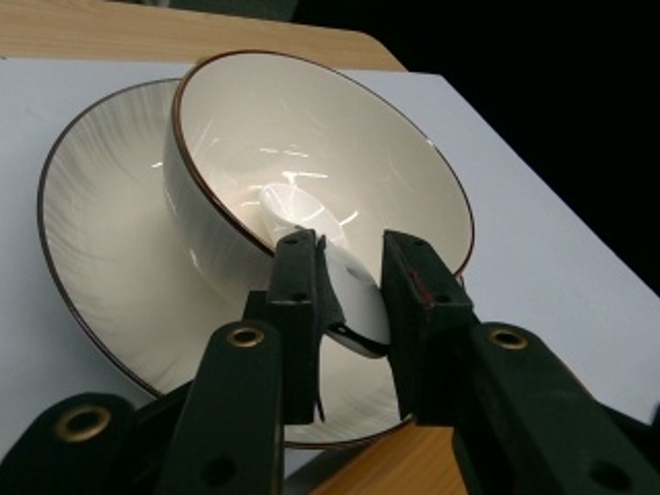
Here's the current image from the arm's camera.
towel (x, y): not in view
white spoon position in the image: (353, 295)
the spot at pixel (442, 436) camera depth: 19.6 cm
depth to the spot at pixel (31, 172): 17.2 cm
